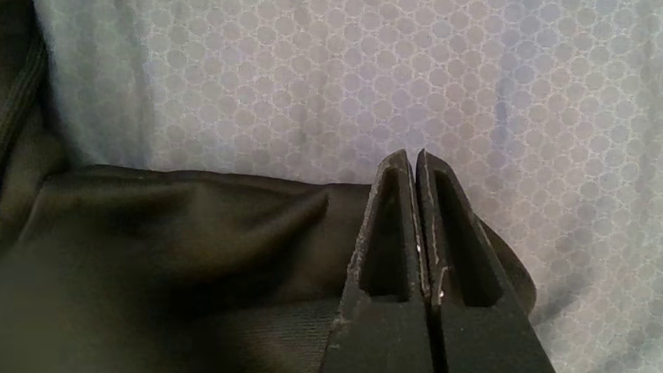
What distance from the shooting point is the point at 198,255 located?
0.163 m

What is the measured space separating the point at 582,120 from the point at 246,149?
0.125m

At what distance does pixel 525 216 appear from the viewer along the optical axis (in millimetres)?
164

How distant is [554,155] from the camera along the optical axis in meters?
0.159

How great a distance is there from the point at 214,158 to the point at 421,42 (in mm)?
88

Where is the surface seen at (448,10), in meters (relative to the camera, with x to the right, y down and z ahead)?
(0.042, -0.063, 0.157)

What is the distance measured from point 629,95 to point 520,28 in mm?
47

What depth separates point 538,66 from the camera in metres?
0.155

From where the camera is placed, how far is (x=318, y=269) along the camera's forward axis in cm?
16.3

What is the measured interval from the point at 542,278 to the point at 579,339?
1.15 inches

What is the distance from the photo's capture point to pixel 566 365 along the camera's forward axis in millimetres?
171

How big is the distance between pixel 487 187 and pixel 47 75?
0.558 feet

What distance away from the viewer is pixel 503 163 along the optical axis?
16.2 centimetres

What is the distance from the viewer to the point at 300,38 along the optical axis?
0.165 m

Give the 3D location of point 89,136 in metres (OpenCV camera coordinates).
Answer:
(-0.092, -0.019, 0.180)

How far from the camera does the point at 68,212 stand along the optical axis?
6.31 inches

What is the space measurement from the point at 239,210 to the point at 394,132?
6.2 centimetres

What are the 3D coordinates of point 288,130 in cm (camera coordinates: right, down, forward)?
(-1.5, -2.1, 17.1)
